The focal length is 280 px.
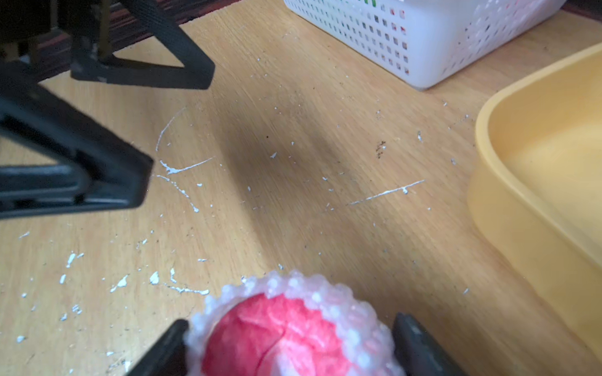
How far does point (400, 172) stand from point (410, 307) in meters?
0.09

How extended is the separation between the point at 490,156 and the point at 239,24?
0.41 meters

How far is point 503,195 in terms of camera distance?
0.465ft

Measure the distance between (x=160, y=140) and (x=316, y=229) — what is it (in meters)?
0.20

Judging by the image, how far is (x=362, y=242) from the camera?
0.20 metres

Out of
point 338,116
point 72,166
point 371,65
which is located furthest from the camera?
point 371,65

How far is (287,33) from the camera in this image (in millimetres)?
385

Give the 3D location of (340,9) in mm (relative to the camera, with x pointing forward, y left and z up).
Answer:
(290, -42, 177)

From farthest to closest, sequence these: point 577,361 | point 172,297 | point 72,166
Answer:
point 172,297 > point 577,361 > point 72,166

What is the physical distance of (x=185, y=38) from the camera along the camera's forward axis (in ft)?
0.45

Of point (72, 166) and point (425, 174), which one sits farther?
point (425, 174)

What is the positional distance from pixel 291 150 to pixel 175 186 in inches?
4.33

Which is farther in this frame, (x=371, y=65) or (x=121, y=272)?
(x=371, y=65)

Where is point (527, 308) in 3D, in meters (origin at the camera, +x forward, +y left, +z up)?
(0.163, -0.122, -0.060)

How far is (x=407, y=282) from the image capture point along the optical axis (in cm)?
17.8

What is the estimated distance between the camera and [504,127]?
0.18 metres

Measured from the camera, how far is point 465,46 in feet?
0.77

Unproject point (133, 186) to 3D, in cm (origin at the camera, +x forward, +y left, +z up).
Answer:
(7.8, 4.8, 0.1)

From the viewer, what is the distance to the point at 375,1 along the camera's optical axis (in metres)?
0.23

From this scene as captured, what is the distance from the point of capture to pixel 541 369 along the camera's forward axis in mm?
148

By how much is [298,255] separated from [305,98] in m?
0.16

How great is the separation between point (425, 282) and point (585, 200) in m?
0.12
